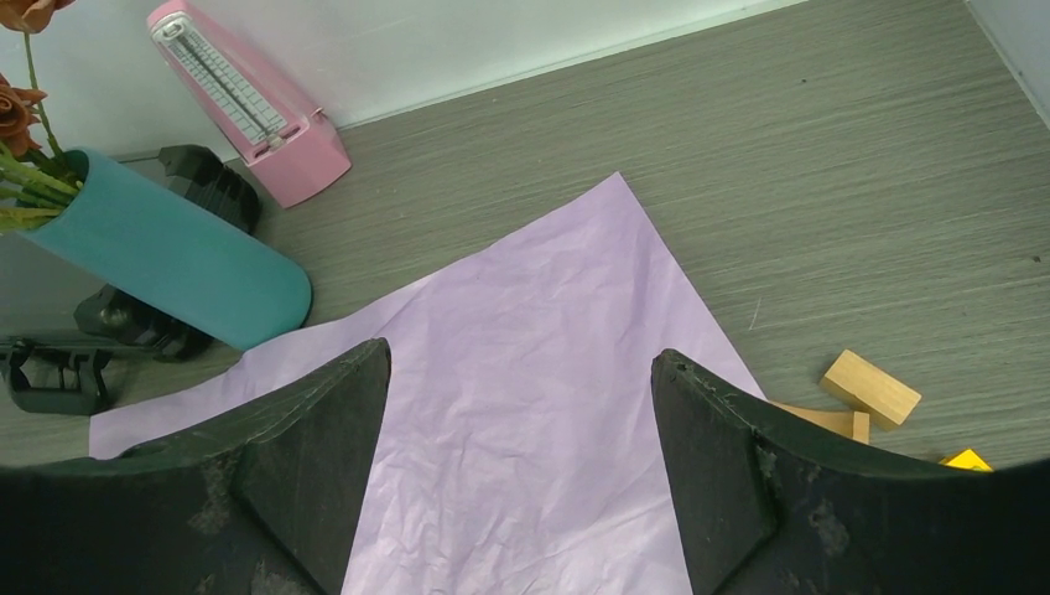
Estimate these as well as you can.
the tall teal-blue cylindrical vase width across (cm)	8.7
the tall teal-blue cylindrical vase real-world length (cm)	20.2
